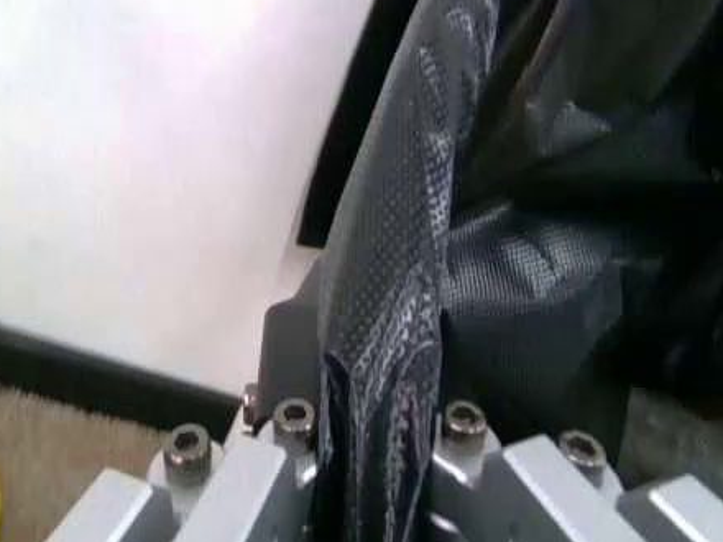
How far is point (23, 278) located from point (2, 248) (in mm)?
26

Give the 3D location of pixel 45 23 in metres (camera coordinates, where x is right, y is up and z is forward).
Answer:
(-0.216, 0.127, 0.344)

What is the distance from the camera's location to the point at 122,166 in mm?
402

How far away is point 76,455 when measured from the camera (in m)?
0.453

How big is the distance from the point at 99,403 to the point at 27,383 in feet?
0.216

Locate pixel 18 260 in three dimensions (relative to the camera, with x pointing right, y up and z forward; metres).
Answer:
(-0.284, 0.007, 0.412)

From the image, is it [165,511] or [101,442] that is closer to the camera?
[165,511]

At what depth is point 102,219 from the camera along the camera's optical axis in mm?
415

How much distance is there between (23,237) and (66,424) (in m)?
0.143

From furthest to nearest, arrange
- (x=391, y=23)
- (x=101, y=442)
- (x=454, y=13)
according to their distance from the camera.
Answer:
(x=101, y=442) > (x=391, y=23) > (x=454, y=13)

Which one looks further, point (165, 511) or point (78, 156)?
point (78, 156)

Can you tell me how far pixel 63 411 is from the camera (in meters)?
0.474

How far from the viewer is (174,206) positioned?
427mm

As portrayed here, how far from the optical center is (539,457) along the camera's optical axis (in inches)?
3.17

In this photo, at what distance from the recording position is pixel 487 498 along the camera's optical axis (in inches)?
3.34

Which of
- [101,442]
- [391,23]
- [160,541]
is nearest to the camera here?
[160,541]

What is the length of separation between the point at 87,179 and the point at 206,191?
3.64 inches

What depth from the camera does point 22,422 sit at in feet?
1.458

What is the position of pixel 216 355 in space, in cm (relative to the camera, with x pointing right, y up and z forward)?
(-14.2, -6.2, 50.8)

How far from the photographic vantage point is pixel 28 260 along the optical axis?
414mm

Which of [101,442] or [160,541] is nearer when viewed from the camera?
[160,541]

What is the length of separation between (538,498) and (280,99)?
1.215ft

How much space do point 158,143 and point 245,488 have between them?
37.0 cm
